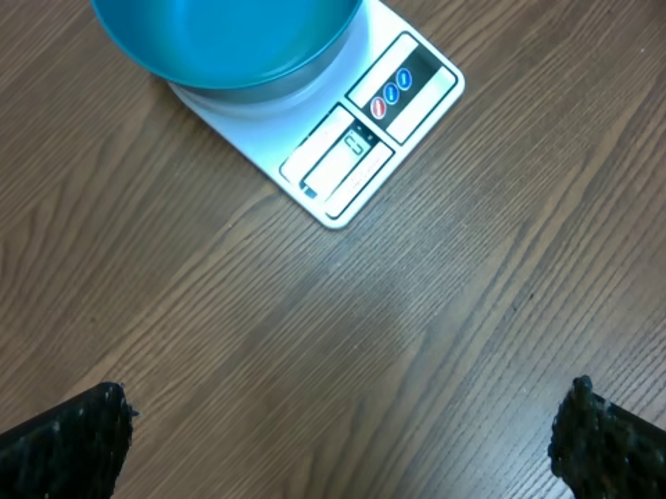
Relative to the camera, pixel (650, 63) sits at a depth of 0.34 metres.
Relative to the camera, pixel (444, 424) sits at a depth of 0.32 metres.
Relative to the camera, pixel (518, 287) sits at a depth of 0.33 metres.
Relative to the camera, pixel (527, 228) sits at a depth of 0.33 metres.
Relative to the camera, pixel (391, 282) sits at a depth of 0.33 metres.
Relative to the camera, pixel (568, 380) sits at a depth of 0.32 metres.
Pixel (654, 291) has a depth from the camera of 0.32 metres.
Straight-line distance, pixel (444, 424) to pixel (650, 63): 0.32 metres.
